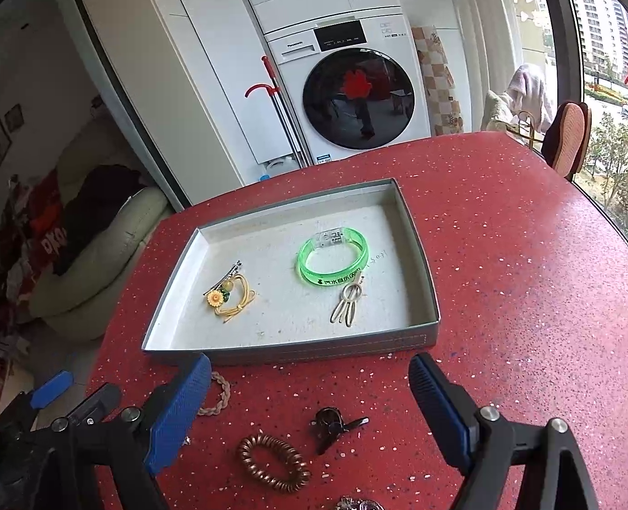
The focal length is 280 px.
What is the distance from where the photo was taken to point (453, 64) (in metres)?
1.005

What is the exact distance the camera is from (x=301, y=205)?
0.365 metres

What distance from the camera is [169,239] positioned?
490 millimetres

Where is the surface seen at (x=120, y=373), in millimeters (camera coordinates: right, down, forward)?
(-260, 152, 281)

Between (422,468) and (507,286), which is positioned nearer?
(422,468)

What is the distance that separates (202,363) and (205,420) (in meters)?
0.161

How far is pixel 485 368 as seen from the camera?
0.173 metres

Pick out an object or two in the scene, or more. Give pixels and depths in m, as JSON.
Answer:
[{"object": "red table", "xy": [520, 290], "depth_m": 0.207}, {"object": "tray", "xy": [289, 349], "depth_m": 0.208}]

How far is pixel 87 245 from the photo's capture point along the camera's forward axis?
93.2 centimetres

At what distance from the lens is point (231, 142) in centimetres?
103.6

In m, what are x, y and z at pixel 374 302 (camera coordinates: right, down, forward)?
(0.055, 0.043, 0.247)

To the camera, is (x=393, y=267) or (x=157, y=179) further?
(x=157, y=179)

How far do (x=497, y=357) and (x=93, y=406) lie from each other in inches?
11.78

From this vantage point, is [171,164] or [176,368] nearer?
[176,368]

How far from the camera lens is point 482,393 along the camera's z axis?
16.0cm

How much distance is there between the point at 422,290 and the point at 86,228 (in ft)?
4.421

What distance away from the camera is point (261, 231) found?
389mm

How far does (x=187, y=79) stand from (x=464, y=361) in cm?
106.5
